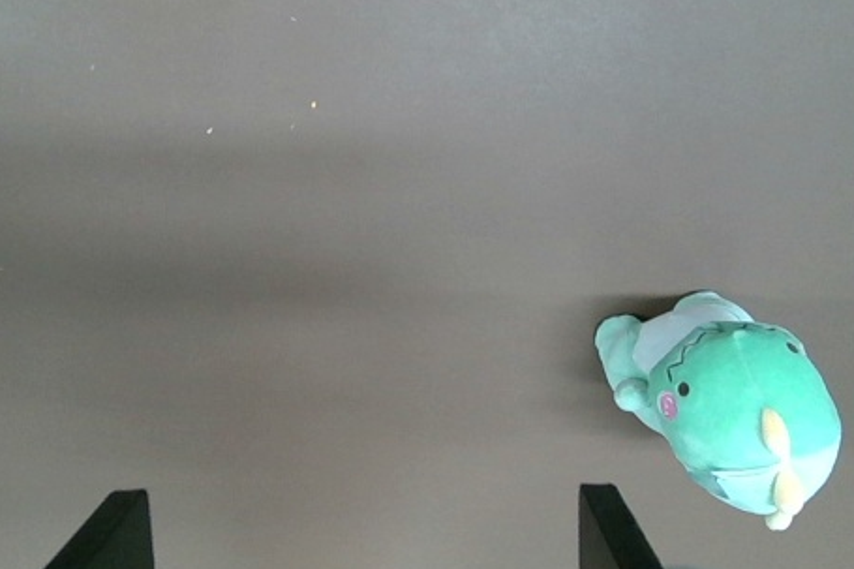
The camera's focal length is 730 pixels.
What is the lateral distance, with direction, from the gripper tips to the plush toy in centimeters? Answer in JSON. Count left as positive.
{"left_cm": -19.3}
What advance is still needed to bring the fingertips level with the plush toy in centimeters? Answer in JSON.
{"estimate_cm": 24.1}
